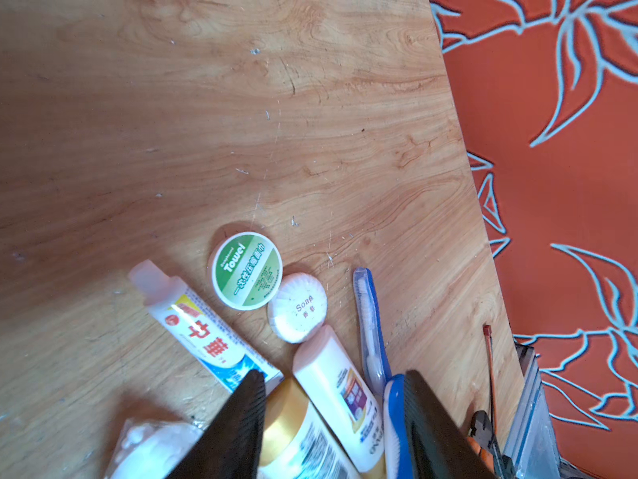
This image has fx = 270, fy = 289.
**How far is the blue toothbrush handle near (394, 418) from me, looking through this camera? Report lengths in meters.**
Approx. 0.206m.

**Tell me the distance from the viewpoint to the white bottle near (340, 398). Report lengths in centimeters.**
Approx. 18.6cm.

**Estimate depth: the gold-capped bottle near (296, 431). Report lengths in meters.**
Approx. 0.167m.

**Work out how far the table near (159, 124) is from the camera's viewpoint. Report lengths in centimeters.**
Approx. 15.6cm.

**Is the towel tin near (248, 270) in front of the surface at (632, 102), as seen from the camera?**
Yes.

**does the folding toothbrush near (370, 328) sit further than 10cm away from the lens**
Yes.

